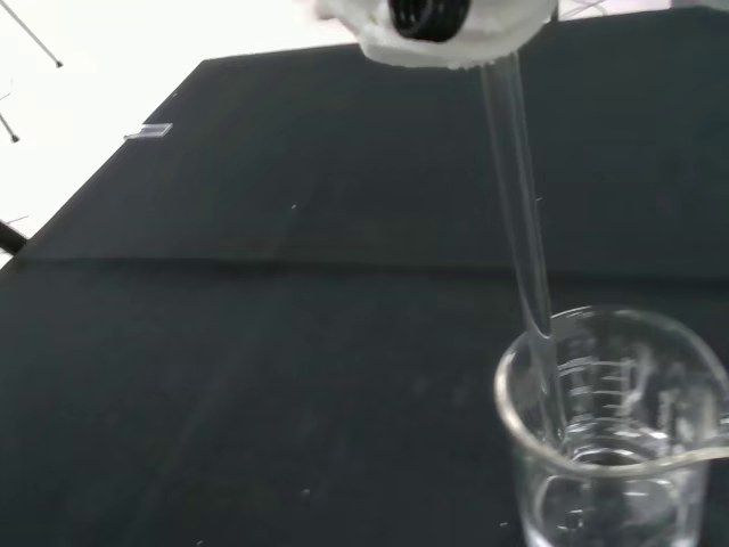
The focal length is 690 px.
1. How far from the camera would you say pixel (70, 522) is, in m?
Around 0.354 meters
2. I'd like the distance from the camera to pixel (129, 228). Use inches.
Around 21.7 inches
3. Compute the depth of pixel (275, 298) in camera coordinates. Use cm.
Around 44.5 centimeters
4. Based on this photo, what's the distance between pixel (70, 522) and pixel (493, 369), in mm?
Around 228 millimeters
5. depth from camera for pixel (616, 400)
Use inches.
Around 10.3 inches
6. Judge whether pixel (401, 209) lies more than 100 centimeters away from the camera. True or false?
False
